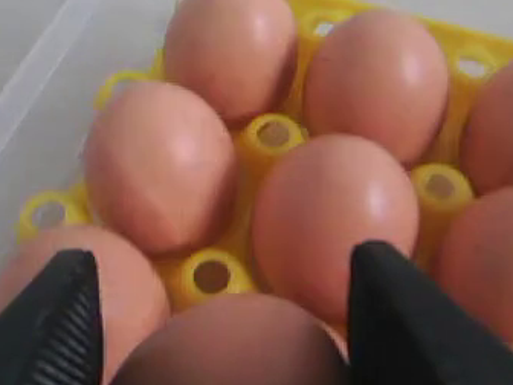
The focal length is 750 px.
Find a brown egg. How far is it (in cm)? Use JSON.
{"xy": [376, 84], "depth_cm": 20.5}
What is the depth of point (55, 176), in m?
0.232
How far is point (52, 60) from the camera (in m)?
0.211
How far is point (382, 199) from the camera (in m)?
0.176
